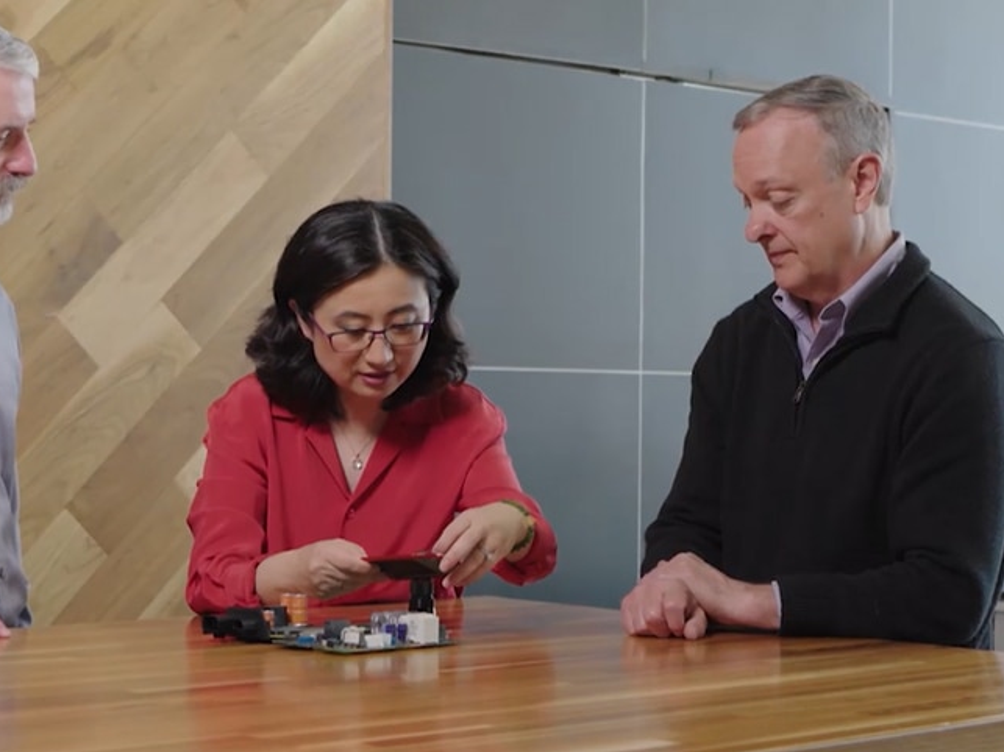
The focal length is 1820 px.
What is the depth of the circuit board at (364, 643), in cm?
228.5
